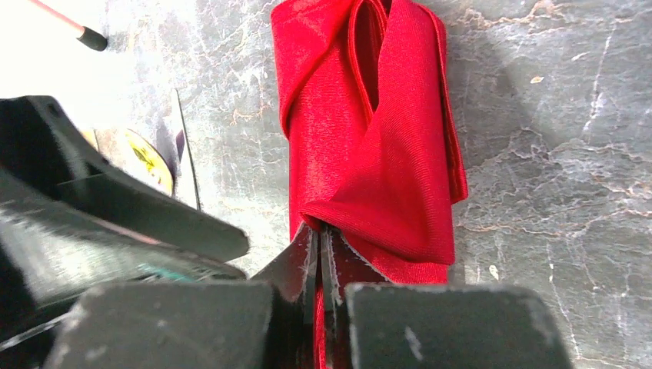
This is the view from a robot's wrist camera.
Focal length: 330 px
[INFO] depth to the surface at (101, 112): 0.439 m.
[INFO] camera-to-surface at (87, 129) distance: 0.501 m.
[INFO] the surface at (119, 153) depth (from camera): 0.420 m.
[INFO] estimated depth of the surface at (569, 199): 0.113 m.
